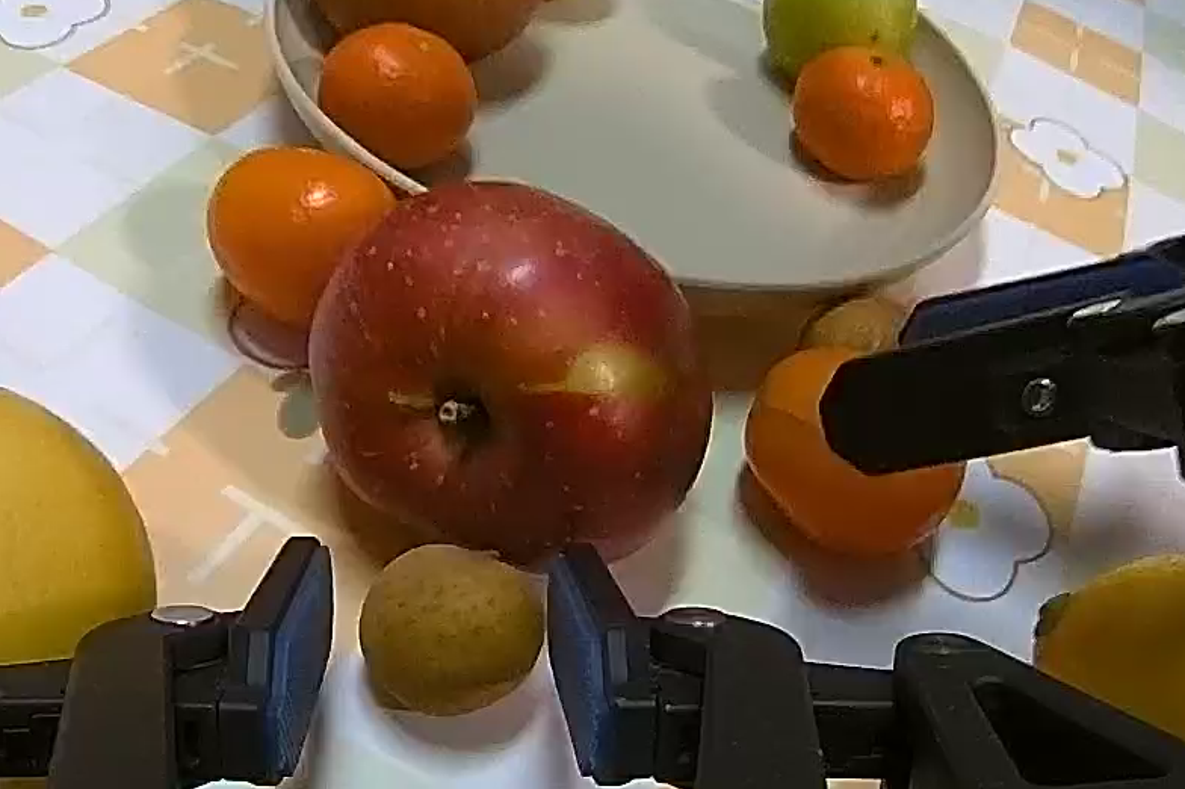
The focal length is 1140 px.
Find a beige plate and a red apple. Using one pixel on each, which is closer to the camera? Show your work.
Beige plate: at (637, 100), depth ≈ 30.3 cm
Red apple: at (511, 387), depth ≈ 16.5 cm
Compare the depths: 16.5 < 30.3
Closer to the camera: red apple
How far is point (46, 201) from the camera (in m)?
0.255
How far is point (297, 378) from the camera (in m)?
0.226
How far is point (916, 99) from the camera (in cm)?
27.1
